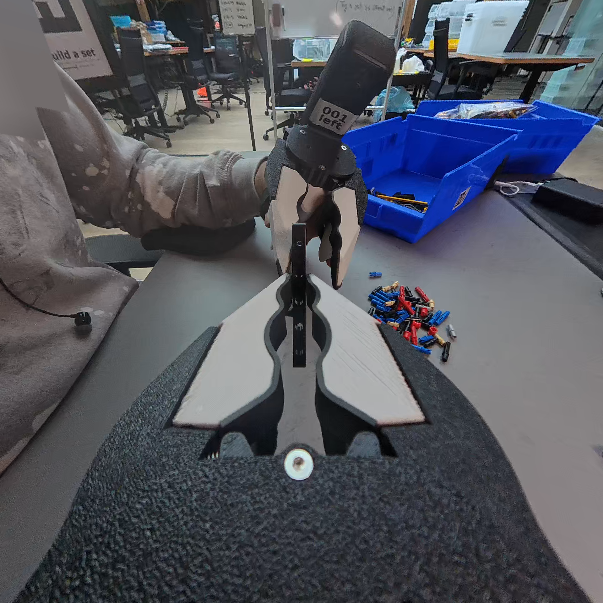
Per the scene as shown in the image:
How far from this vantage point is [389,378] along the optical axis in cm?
7.5

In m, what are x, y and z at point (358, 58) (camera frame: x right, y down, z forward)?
(0.040, -0.172, 0.179)

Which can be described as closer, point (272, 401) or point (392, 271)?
point (272, 401)

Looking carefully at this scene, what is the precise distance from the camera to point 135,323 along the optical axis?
27.7 cm

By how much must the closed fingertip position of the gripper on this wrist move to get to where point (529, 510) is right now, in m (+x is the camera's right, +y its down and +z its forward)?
(0.045, 0.055, -0.103)

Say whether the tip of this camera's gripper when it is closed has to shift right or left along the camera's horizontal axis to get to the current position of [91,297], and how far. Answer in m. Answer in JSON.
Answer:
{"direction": "left", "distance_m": 0.221}

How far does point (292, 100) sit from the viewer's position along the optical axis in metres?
2.759

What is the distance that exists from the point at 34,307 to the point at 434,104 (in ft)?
2.802

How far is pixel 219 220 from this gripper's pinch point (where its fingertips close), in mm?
263

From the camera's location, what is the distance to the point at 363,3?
171.1 cm

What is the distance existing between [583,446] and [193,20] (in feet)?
16.911

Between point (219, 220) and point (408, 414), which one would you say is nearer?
point (408, 414)

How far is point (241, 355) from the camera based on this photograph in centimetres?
8.2

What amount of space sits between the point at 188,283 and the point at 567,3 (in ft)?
25.503

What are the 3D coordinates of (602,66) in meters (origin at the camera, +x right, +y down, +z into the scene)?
(4.297, -3.355, 3.611)

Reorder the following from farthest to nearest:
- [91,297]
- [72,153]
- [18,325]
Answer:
1. [72,153]
2. [91,297]
3. [18,325]

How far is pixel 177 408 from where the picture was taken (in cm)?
6.6

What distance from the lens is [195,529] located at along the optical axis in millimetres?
43

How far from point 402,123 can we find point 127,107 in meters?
3.503

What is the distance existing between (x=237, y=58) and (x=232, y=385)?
5933 mm

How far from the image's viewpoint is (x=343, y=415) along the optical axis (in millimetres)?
69

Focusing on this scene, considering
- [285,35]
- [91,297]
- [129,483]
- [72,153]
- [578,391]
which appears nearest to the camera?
[129,483]

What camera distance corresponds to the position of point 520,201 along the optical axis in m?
0.465

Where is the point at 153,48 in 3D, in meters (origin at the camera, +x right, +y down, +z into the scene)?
(-1.618, -2.774, 2.770)

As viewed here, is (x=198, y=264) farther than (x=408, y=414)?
Yes

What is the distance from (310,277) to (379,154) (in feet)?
1.647

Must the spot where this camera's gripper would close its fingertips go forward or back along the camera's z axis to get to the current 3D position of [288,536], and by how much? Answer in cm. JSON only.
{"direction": "back", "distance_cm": 11.0}
